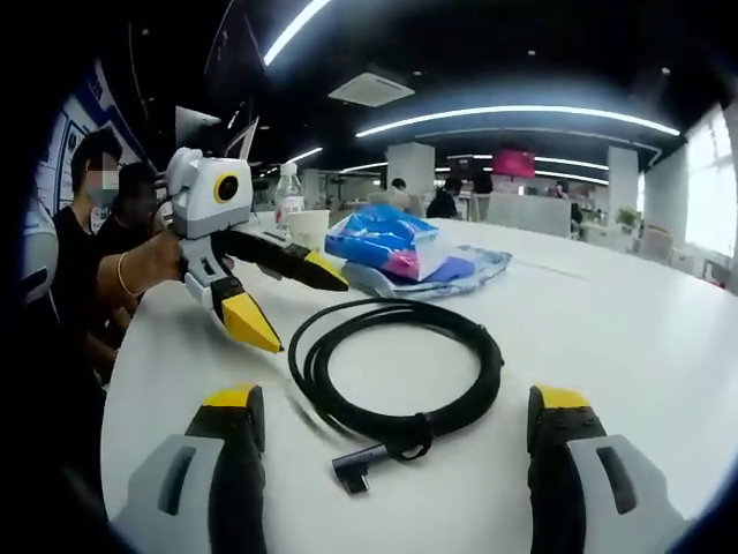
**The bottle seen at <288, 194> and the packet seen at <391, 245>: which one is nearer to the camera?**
the packet

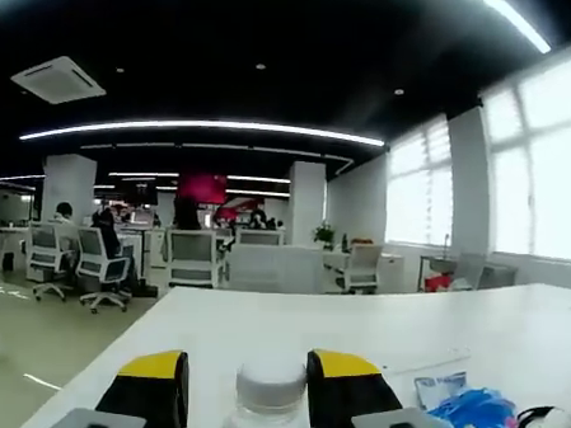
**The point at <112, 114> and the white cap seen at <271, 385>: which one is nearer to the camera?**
the white cap seen at <271, 385>

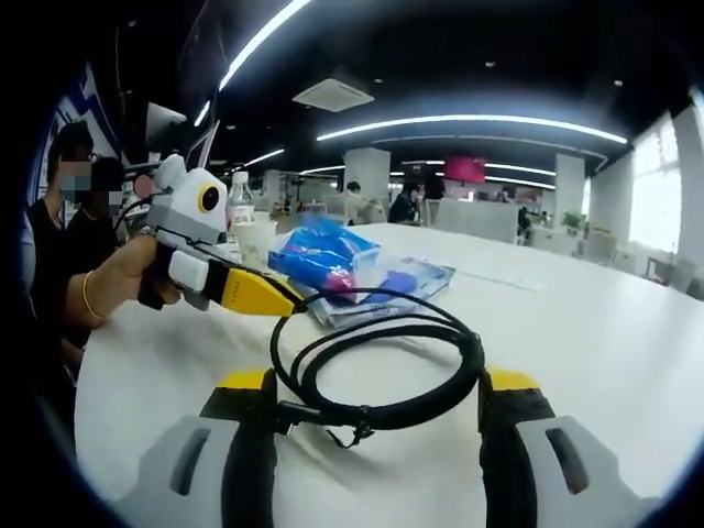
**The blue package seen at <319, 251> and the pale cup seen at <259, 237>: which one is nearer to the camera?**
the blue package

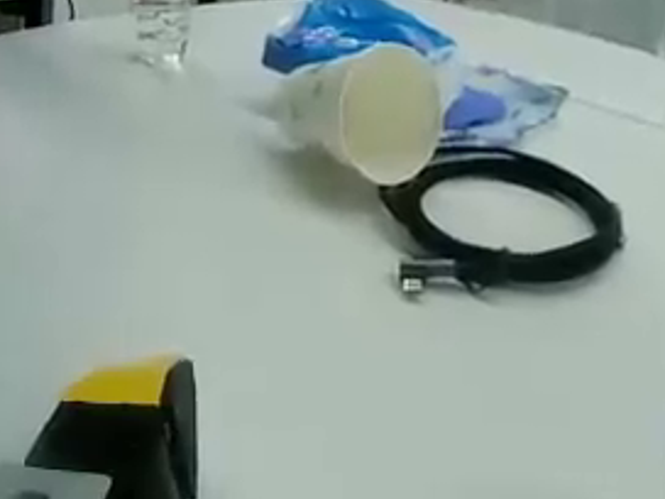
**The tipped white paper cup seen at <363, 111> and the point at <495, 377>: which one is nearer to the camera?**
the point at <495, 377>

